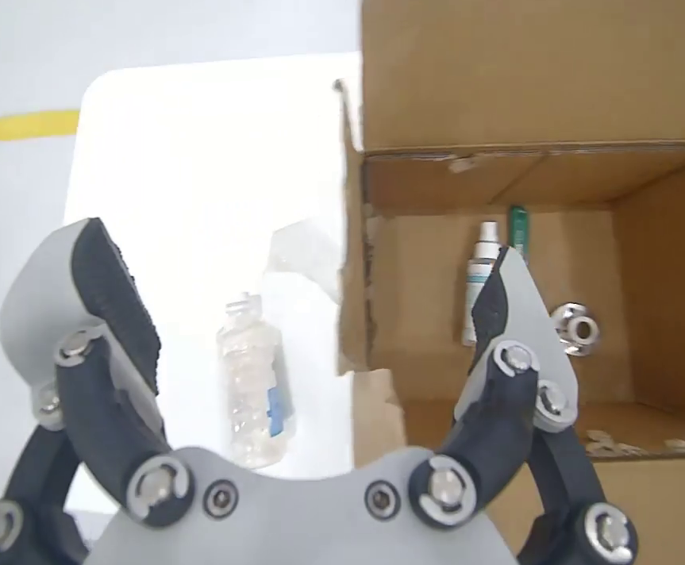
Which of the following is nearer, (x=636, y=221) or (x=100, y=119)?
(x=636, y=221)

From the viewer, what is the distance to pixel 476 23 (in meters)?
0.225

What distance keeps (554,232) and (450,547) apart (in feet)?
1.542

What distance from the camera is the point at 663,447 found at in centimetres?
29.6

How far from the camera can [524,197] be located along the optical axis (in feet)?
1.367

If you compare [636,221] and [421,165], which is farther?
[636,221]

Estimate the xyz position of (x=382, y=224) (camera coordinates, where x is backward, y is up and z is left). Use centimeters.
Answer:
(-46.4, 7.1, -4.8)

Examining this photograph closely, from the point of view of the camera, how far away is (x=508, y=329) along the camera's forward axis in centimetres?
9.7

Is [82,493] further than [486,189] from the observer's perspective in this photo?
Yes

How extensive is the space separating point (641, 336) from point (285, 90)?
506mm

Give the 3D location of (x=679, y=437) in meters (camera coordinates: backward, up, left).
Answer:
(-0.314, -0.121, -0.262)

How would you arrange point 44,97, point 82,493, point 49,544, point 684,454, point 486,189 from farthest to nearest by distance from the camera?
point 44,97
point 82,493
point 486,189
point 684,454
point 49,544

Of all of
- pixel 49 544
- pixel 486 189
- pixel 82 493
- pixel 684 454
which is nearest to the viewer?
pixel 49 544

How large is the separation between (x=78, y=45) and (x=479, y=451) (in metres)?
1.694

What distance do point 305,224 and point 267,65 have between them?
9.38 inches

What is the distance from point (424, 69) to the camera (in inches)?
9.75

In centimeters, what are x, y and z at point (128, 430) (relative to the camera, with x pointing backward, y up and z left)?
(-6.6, -2.6, 3.8)

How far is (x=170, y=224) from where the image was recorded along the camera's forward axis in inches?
18.70

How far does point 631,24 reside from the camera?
228 millimetres

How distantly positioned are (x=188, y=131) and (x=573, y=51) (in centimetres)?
44.3

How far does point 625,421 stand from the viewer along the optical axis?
369 millimetres

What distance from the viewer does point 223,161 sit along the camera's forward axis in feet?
1.574

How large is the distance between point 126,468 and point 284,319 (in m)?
0.401
